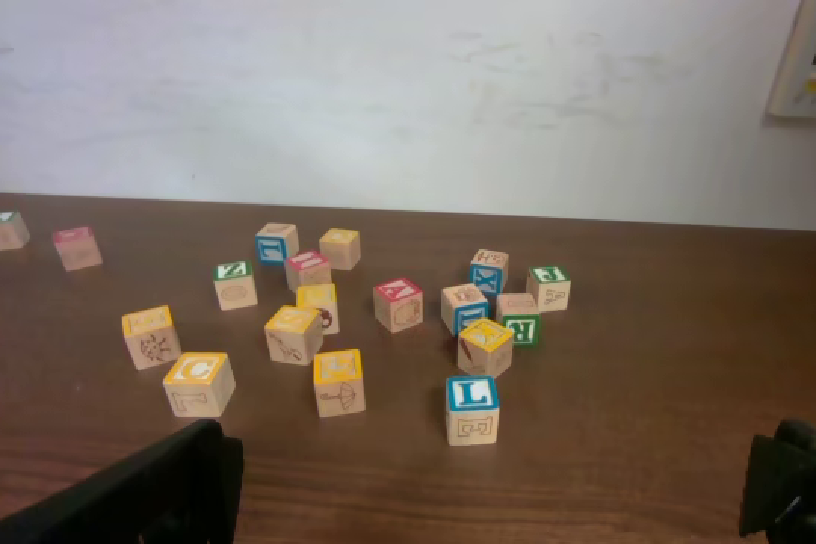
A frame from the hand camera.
Prompt: In image terms, which way, left or right, should the gripper shift to go from the cube located at (470, 390) over to the yellow block located at (337, 367)?
Response: left

Prompt: The yellow block located at (337, 367) is not as close as the cube located at (470, 390) to which side edge of the photo, left or right?
Response: right

